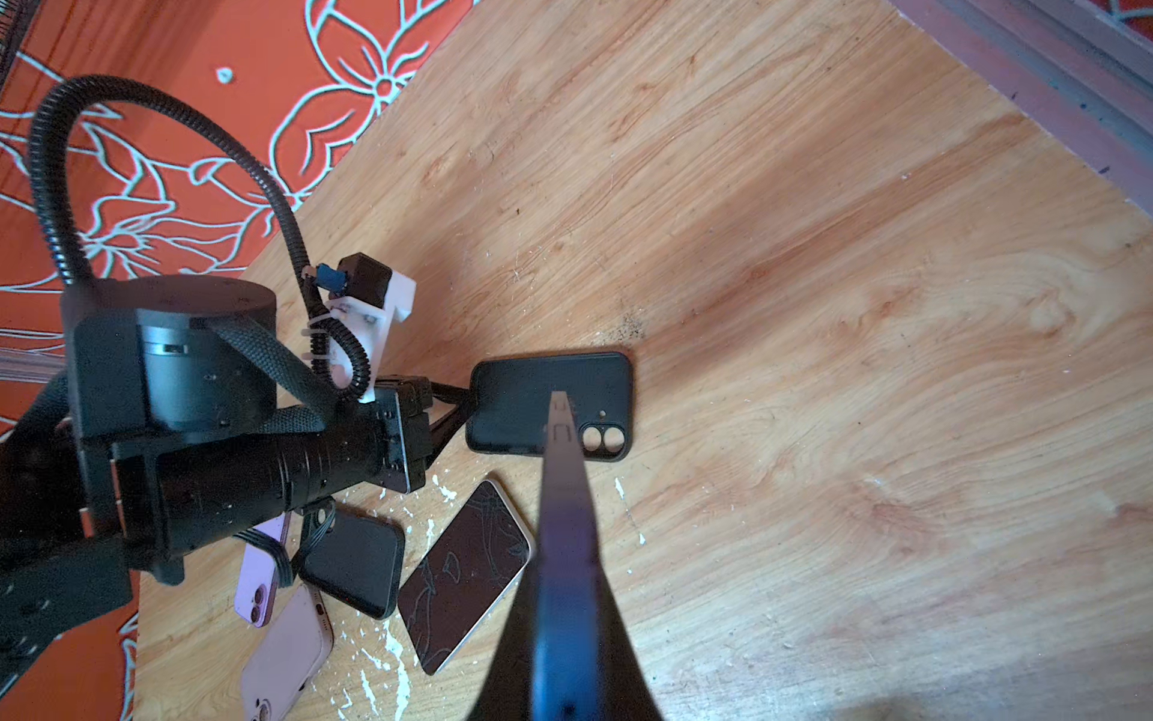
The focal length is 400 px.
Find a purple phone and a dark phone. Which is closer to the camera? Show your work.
Purple phone: pixel (258, 566), depth ≈ 47.0 cm
Dark phone: pixel (354, 562), depth ≈ 39.7 cm
Depths: 39.7 < 47.0
Answer: dark phone
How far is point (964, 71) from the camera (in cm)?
22.8
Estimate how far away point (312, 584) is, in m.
0.417
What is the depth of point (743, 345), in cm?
26.0
